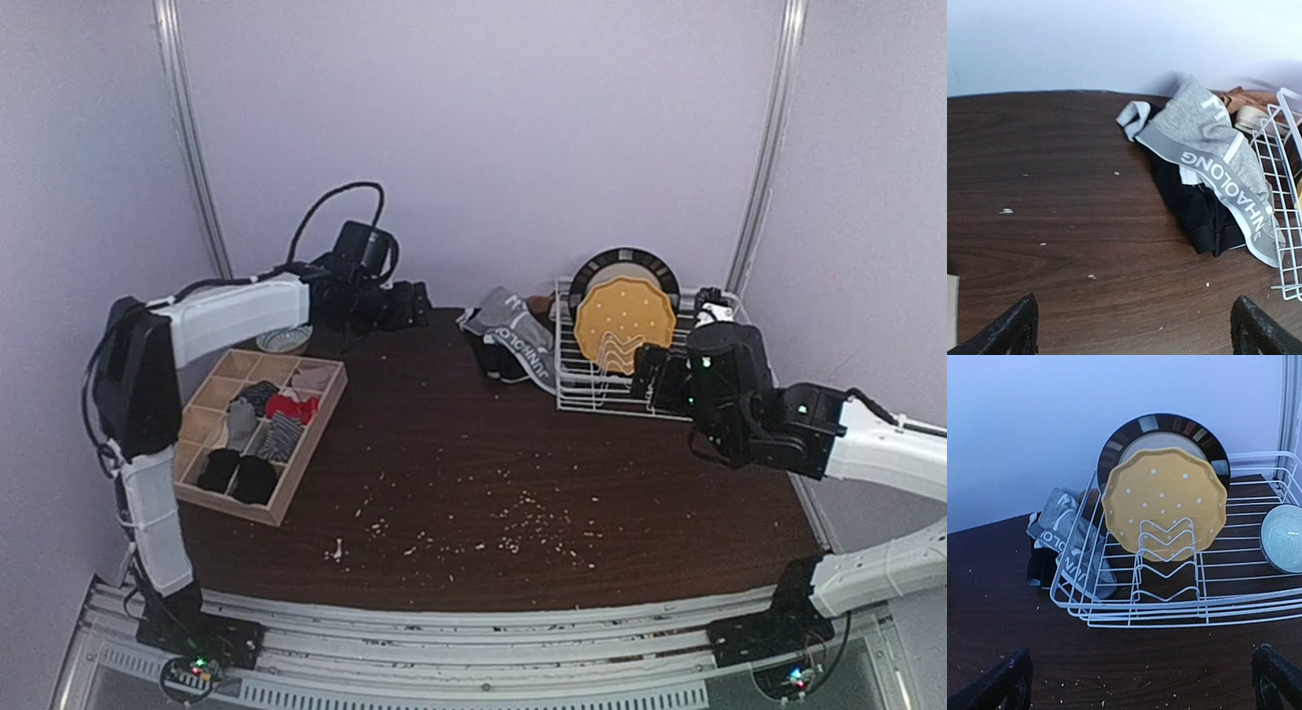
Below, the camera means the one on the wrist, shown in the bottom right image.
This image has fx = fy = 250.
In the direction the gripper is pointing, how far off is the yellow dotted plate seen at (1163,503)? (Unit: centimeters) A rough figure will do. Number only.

31

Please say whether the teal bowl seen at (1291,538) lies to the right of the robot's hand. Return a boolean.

true

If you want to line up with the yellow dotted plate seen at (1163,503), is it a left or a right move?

right

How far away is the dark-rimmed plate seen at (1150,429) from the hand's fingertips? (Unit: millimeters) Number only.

347

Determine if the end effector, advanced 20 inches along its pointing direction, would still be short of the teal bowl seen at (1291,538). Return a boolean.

false

